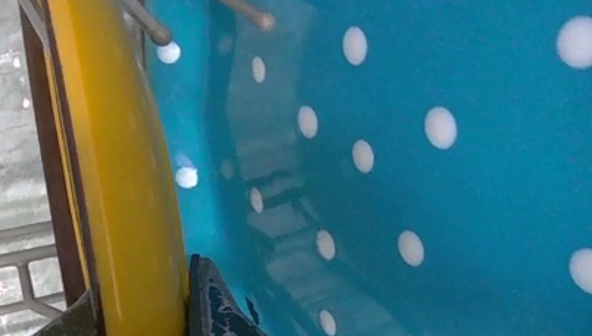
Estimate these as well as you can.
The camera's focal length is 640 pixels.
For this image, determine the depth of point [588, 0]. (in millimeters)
102 millimeters
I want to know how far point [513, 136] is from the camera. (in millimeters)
118 millimeters
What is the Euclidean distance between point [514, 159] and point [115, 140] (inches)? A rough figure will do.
3 inches
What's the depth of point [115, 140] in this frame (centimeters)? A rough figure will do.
9 centimeters
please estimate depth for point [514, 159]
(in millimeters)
119 millimeters
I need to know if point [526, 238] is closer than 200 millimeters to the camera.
yes
